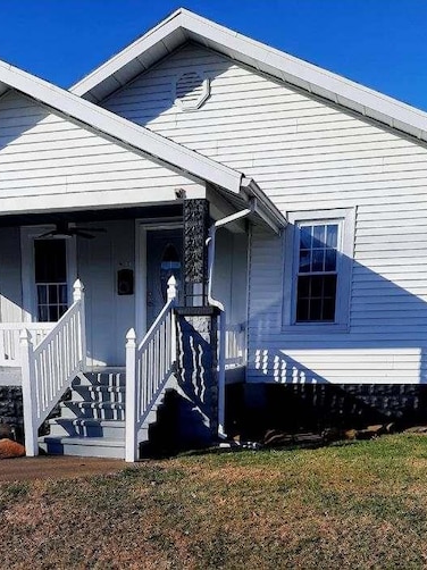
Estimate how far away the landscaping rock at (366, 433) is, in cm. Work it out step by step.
Endpoints: (356, 435), (378, 433)
Physical size ≈ 31.2 cm
Apparent size = sqrt((378 - 356)^2 + (435 - 433)^2) = 22 px
Focal length ≈ 410 px
Depth = focal length * physical size / apparent size = 410 * 31.2 / 22 = 581.5 cm
